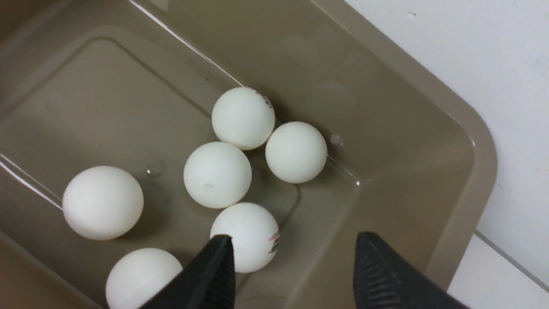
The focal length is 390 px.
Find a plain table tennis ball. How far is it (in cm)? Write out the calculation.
Pixel: (242, 113)
Edges: (215, 103), (271, 132)
Apparent span = sqrt((271 - 215)^2 + (132 - 103)^2) = 63 px
Physical span: about 3.9 cm
Depth = focal length * physical span / apparent span = 390 * 3.9 / 63 = 24.1 cm
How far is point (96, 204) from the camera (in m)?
0.19
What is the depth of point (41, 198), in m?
0.22
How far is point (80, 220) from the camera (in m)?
0.19
